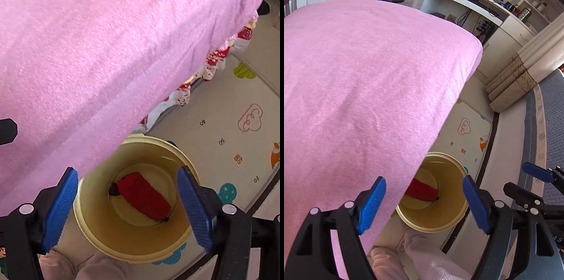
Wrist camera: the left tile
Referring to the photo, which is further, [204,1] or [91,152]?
[91,152]

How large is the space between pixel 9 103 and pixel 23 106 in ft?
0.071

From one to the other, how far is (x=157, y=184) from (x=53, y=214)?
606mm

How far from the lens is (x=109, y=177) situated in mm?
635

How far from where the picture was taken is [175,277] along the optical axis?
58.8 cm

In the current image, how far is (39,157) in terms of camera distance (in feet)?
0.833

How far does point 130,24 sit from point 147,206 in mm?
546

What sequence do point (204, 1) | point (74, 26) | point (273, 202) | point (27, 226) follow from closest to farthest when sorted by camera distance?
point (27, 226)
point (74, 26)
point (204, 1)
point (273, 202)

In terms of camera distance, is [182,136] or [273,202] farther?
[182,136]

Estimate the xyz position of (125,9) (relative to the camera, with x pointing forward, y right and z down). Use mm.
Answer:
(229, -17, -175)

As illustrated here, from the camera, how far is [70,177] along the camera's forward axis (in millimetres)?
106

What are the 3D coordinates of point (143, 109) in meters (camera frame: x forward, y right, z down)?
(0.359, 0.007, -0.055)

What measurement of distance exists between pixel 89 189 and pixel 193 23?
0.441m

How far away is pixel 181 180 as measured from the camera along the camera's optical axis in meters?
0.115

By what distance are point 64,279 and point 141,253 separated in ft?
1.044

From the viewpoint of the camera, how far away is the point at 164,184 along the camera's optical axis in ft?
2.175

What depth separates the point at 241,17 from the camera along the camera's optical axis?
0.367 m

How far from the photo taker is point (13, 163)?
226 millimetres

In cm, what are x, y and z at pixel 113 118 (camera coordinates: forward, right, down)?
(32.8, -4.4, -3.5)

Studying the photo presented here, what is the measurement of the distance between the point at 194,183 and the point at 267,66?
3.068 ft

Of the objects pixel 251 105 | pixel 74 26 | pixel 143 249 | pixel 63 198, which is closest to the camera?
pixel 63 198

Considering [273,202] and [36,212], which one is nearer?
[36,212]

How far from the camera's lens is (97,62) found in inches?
9.10
